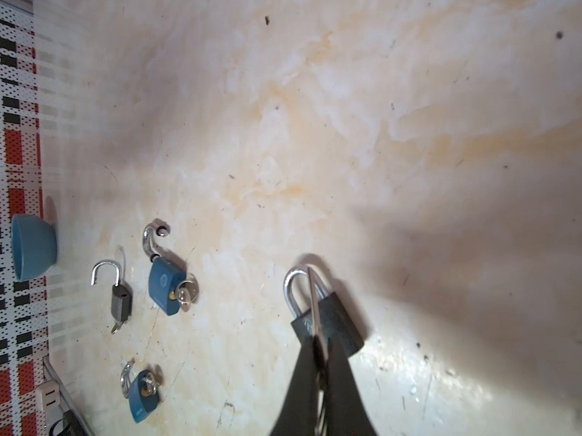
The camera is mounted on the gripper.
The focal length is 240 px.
If I'm looking through this camera, how far away is the point at (350, 374) (centimeters)? No need to be exact. Tell me briefly.
Close to 7 centimeters.
The point at (42, 262) or the point at (286, 177): which one is farther away from the camera? Answer in a sentence.
It's the point at (42, 262).
With the point at (453, 278) as zero, what's the depth of the point at (320, 254) (centimeters)? No need to be exact. Answer in a sentence.
It's 4 centimeters deeper.
distance from camera to the point at (59, 196) (centimeters)? No need to be exact. Answer in a sentence.
It's 49 centimeters away.
